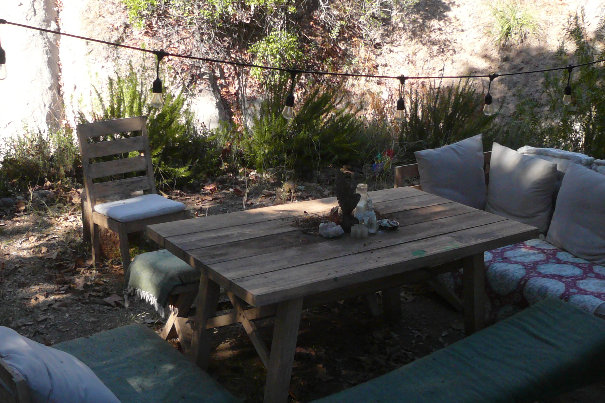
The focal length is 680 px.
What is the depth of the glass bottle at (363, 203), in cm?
366.2
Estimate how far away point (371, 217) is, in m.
3.654
